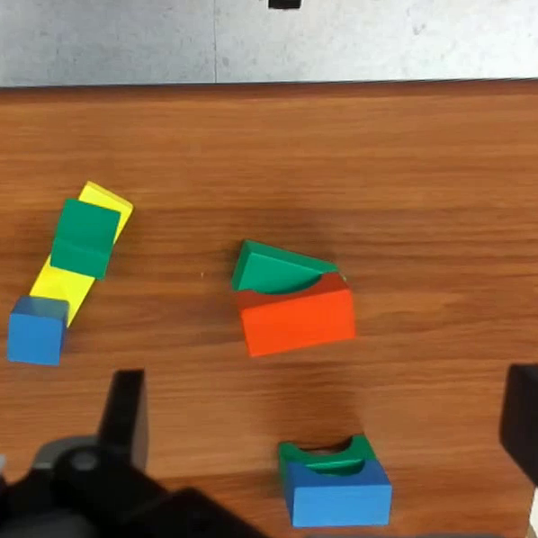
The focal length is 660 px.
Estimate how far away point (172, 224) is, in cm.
39.9
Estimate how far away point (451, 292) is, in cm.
43.2
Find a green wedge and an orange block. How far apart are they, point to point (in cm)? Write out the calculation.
Green wedge: at (281, 265), depth ≈ 38.4 cm
Orange block: at (301, 318), depth ≈ 37.5 cm
Gap across the image ≈ 3.3 cm
Depth gap = 38.4 - 37.5 = 0.9 cm
Total distance = √(gap across the image² + depth gap²) = √(3.3² + 0.9²) = 3.4 cm
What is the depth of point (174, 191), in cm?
39.2
